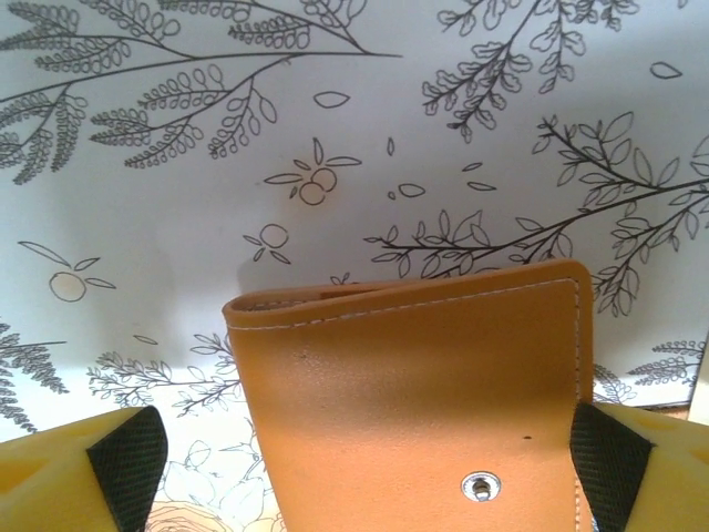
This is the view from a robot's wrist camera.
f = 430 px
Q: What is the distance between the camera and the surface at (615, 318)?
[A] 0.21 m
[B] 0.10 m
A: [B]
Q: What's the distance between the surface at (672, 217) and the surface at (285, 399)?
[A] 0.09 m
[B] 0.16 m
[C] 0.50 m
[D] 0.28 m
A: [A]
Q: Range to the surface at (263, 339)?
[A] 0.05 m
[B] 0.09 m
[C] 0.02 m
[D] 0.03 m
A: [B]
Q: What distance is the surface at (285, 399) from the camera at?
[A] 0.09 m
[B] 0.19 m
A: [A]
